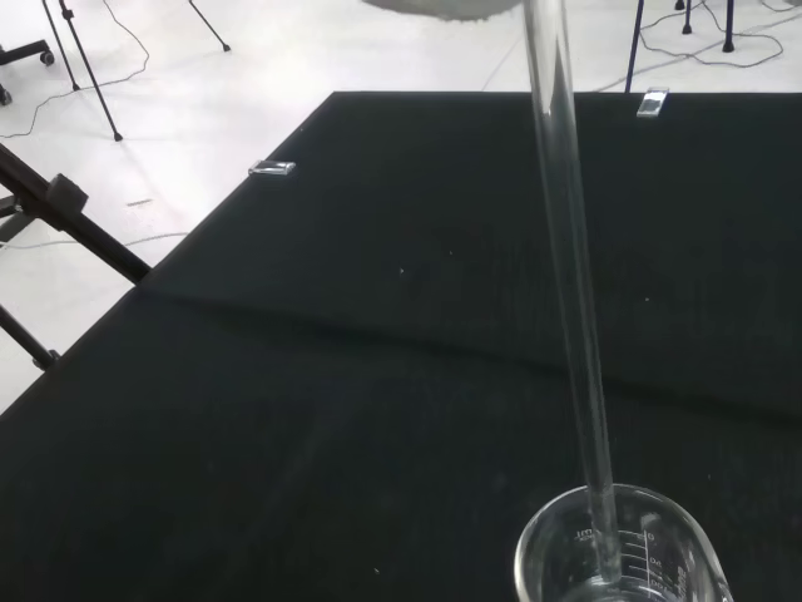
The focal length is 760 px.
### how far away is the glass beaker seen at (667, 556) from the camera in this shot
29.4 cm

